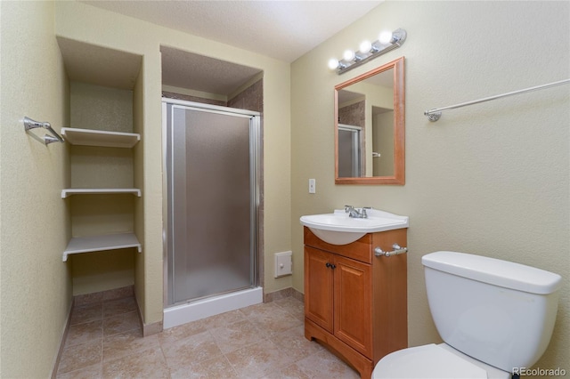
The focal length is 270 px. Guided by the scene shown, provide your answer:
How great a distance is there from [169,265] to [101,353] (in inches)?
26.5

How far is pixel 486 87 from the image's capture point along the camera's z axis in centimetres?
131

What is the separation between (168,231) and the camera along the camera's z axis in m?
2.14

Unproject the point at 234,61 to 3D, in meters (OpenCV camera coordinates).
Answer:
(-0.44, -1.11, 2.37)

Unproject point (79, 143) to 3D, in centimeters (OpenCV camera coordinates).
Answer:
(-192, -43, 254)

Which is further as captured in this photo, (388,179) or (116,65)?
(116,65)

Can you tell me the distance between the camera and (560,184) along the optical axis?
3.59ft

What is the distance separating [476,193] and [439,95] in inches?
22.3

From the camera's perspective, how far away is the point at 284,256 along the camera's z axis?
8.66ft

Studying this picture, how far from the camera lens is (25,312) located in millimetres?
1066

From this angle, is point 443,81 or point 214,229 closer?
point 443,81

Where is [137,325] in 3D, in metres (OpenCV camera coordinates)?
(-1.19, 1.09, 2.19)

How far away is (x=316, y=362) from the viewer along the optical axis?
1698mm

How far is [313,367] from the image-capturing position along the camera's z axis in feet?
5.41

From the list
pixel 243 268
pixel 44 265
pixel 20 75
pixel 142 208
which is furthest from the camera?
pixel 243 268

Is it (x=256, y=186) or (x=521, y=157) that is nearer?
(x=521, y=157)

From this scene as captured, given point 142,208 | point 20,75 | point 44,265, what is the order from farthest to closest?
1. point 142,208
2. point 44,265
3. point 20,75

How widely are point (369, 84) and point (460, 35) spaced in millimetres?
585

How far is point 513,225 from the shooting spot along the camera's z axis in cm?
123

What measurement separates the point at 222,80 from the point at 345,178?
1.66 meters

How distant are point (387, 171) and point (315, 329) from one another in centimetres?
118

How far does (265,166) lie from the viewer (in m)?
2.55

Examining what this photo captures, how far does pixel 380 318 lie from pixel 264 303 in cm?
129
